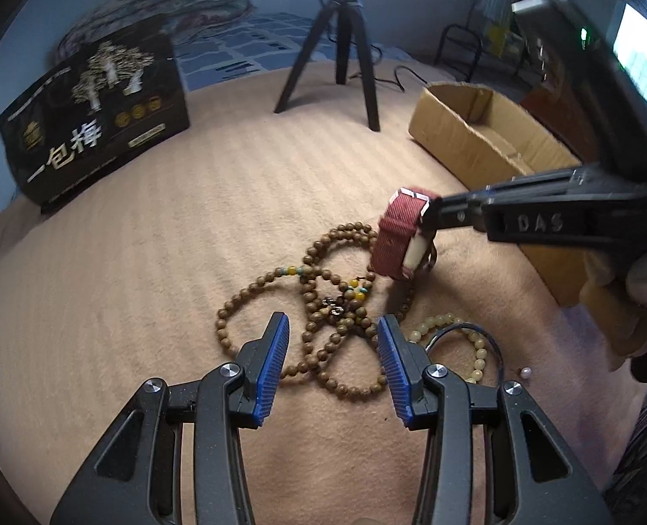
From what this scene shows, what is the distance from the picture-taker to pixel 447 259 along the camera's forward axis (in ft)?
0.611

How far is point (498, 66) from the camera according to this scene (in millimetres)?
1622

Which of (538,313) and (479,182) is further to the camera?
(479,182)

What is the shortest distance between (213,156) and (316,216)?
12.9 centimetres

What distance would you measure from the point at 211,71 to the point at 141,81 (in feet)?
0.931

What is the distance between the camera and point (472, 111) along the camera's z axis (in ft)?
0.906

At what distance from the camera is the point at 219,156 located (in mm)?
231

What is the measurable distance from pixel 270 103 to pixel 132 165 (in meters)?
0.187

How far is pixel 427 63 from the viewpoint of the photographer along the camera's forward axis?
1.338 metres

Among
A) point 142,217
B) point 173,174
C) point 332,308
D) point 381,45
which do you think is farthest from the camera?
point 381,45

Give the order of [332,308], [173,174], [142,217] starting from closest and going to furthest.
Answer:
[332,308] < [142,217] < [173,174]

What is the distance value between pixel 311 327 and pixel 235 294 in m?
0.054

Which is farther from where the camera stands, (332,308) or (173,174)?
(173,174)

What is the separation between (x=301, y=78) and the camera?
332 millimetres

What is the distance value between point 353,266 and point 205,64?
1.873 ft

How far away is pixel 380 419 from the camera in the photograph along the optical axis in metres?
0.131

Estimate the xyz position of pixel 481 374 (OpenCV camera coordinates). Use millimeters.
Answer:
(103, 75, 140)

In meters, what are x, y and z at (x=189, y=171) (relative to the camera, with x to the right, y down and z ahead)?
(-0.129, -0.086, 0.220)

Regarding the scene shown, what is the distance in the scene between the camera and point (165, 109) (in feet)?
0.720

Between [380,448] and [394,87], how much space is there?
1.473 feet

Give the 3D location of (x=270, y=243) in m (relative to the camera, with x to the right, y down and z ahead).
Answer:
(-0.038, -0.013, 0.185)

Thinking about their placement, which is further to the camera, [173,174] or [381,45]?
[381,45]

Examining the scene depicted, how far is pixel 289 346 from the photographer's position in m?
0.151
